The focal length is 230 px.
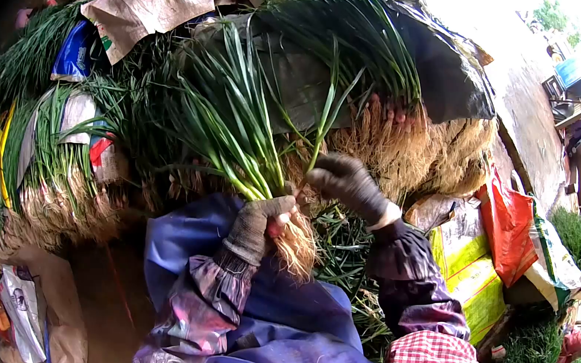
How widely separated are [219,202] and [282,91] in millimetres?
240

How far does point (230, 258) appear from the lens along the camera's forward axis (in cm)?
28.3

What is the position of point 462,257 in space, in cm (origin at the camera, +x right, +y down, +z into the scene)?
(84.6, 36.1, 83.3)

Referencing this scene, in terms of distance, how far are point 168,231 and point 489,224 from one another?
1.400 metres

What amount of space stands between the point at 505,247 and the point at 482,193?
0.372 meters

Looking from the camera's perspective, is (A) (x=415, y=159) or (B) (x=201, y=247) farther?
(A) (x=415, y=159)

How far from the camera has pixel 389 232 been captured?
29.3cm

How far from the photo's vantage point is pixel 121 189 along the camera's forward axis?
1.793ft

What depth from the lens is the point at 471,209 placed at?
0.891m

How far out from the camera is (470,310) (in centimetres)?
67.8

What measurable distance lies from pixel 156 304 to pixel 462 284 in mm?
1199

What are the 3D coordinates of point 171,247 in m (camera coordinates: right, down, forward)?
(-0.183, 0.098, 0.302)

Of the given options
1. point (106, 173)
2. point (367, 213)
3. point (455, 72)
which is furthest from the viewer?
point (106, 173)

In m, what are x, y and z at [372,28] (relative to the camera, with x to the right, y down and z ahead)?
(0.162, -0.315, 0.362)

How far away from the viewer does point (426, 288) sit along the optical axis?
257 mm

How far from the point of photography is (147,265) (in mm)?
292

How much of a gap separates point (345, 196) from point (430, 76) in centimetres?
33.6

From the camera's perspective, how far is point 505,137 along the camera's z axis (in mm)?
1153

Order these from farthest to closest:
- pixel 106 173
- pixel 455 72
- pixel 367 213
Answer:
pixel 106 173, pixel 455 72, pixel 367 213

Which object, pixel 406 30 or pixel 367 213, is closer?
pixel 367 213

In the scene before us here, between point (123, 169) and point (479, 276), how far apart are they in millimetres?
1556

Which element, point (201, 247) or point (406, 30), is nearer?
point (201, 247)

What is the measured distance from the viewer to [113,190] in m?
0.531
